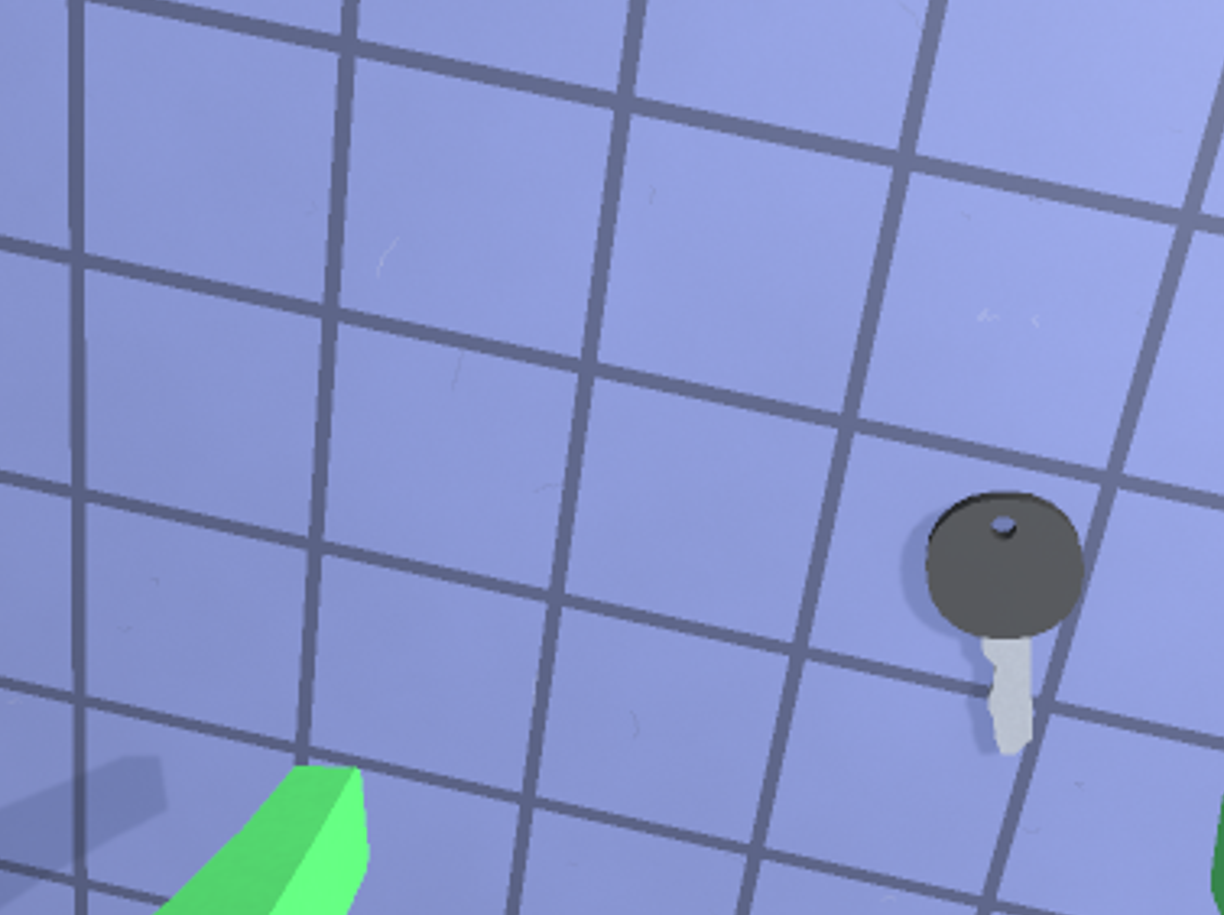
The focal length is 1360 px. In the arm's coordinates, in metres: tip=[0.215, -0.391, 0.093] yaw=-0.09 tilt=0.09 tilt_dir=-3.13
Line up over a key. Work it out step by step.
Key: at (1004, 592)
Going straight down, the gripper lands at: (870, 369)
Gap right in the image ~ 0.023 m
Gap up in the image ~ -0.035 m
Image right, in the arm's axes = (cos(yaw), sin(yaw)) = (cos(-0.09), sin(-0.09)) = (0.996, -0.090)
Image up, in the arm's axes = (-sin(yaw), cos(yaw)) = (0.090, 0.996)
Move = gap right * image right + gap up * image up = 0.023 * (0.996, -0.090) + (-0.035) * (0.090, 0.996) = (0.020, -0.037) m
Goal = tip + move = (0.215, -0.391) + (0.020, -0.037) = (0.235, -0.428) m
Length of the move = sqrt(0.020**2 + (-0.037)**2) = 0.042 m
Lined up before the move (within 0.02 m)? 0.042 >= 0.02, so no
